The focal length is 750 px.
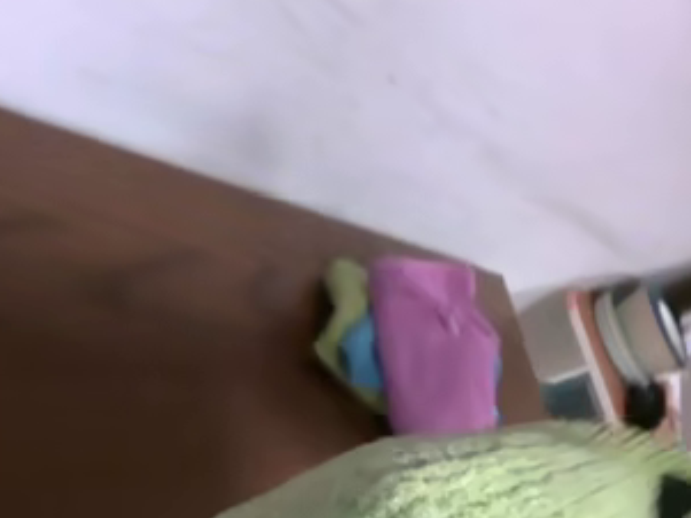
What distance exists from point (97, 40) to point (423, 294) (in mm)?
310

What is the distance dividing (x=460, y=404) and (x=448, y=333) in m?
0.062

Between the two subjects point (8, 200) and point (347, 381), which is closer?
point (8, 200)

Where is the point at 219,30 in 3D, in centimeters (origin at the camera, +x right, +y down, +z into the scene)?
(-7.7, -14.0, 48.0)

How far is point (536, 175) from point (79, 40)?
1.721 feet

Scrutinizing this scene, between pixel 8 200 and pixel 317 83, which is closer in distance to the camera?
pixel 8 200

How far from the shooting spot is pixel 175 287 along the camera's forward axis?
19.38 inches

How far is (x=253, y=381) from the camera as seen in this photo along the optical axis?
20.33 inches

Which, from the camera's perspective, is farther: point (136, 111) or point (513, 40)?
point (513, 40)

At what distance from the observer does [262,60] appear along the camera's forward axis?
516mm

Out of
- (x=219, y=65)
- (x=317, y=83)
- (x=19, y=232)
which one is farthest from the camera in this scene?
(x=317, y=83)

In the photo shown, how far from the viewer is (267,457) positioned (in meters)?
0.495

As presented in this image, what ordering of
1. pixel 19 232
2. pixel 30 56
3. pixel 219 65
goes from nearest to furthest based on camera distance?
pixel 19 232
pixel 30 56
pixel 219 65

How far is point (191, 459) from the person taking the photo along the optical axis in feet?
1.446

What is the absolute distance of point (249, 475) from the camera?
0.475m

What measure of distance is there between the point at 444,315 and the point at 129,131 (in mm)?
288

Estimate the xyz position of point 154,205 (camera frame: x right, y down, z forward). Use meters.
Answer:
(-0.125, -0.035, 0.510)

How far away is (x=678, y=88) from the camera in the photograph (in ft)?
2.455

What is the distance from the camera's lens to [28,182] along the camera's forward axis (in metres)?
0.431

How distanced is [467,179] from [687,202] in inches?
19.51

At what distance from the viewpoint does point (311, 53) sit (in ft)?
1.727

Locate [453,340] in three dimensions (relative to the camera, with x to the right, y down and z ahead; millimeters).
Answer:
(94, 71, 636)

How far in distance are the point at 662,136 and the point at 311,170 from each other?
44.0 centimetres
